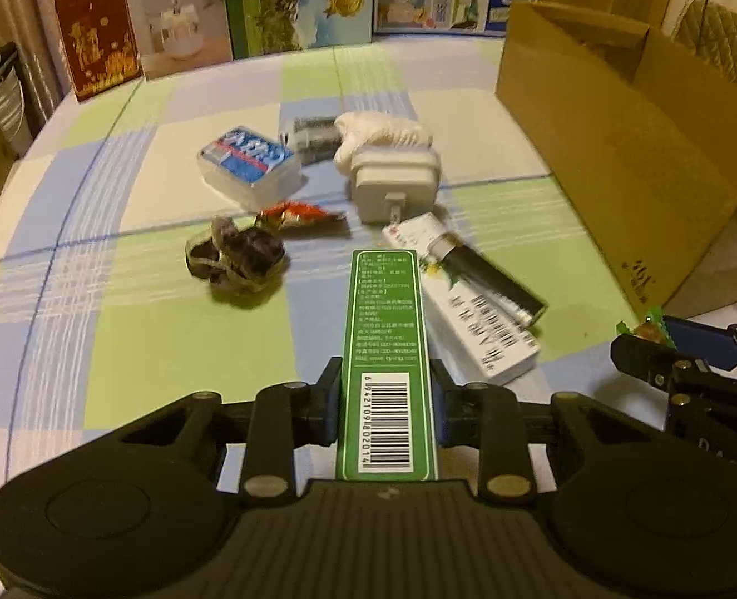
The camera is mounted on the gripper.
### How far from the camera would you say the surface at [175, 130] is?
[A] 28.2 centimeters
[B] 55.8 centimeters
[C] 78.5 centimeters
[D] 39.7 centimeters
D

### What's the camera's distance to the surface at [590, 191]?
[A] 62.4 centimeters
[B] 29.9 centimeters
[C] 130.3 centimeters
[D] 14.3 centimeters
B

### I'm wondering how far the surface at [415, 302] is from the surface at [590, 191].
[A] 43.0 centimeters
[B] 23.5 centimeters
B

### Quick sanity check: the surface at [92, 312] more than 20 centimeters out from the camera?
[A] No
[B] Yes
B

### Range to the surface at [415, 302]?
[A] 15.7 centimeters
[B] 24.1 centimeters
A

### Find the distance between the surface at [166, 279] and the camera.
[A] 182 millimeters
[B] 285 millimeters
B

